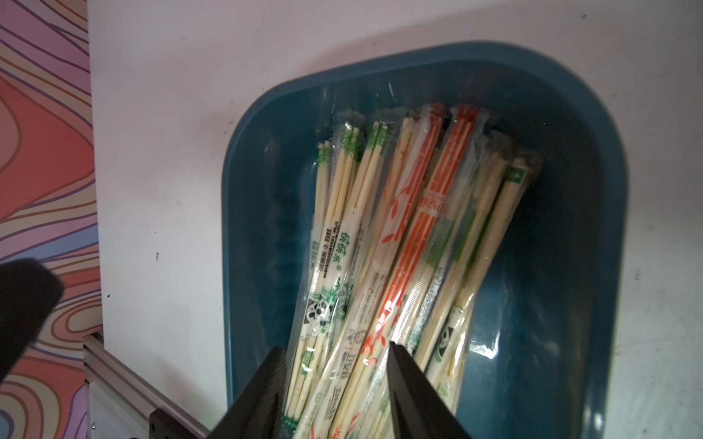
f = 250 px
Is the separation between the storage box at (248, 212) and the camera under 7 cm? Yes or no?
No.
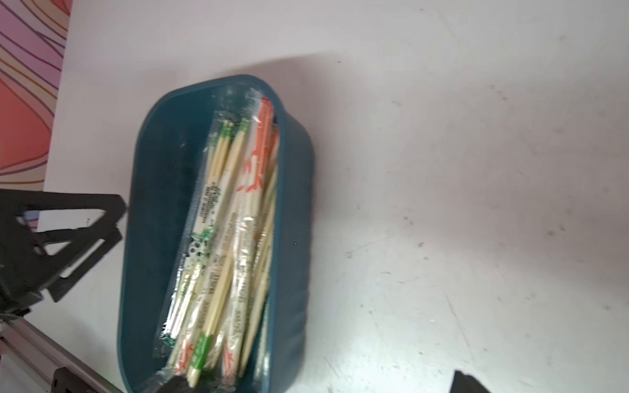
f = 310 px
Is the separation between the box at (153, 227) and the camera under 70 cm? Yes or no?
Yes.
